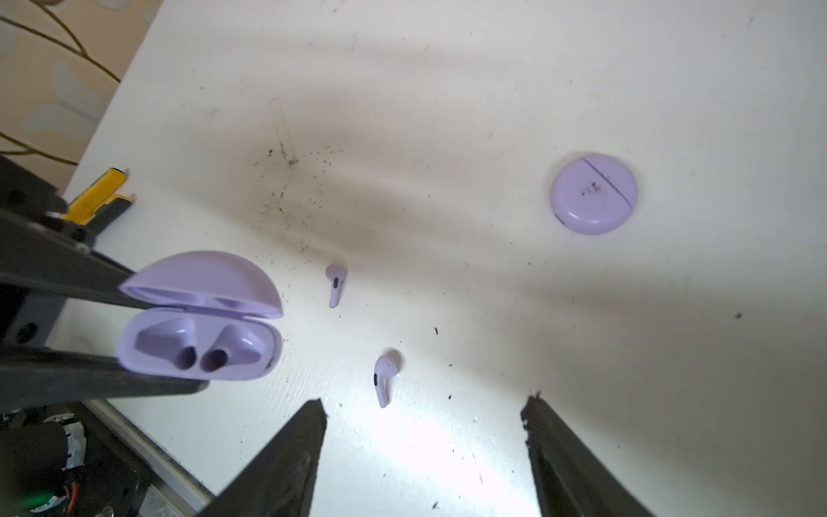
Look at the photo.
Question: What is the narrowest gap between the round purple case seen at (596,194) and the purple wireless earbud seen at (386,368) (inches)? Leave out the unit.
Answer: 5.6

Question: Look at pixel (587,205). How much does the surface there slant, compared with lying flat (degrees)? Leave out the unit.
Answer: 9

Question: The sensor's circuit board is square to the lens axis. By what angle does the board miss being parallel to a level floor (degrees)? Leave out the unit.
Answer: 22

